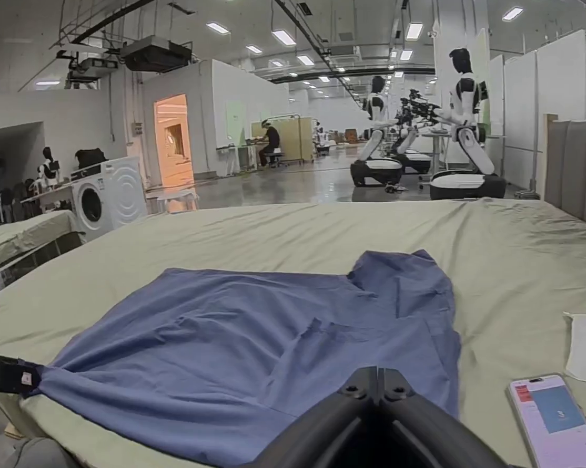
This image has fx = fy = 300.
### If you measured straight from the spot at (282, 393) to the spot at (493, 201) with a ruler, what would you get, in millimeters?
1101

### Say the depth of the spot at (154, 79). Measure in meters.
7.345

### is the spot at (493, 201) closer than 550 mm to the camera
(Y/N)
N

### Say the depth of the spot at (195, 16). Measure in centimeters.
718.9

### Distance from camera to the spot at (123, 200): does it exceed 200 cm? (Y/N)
Y

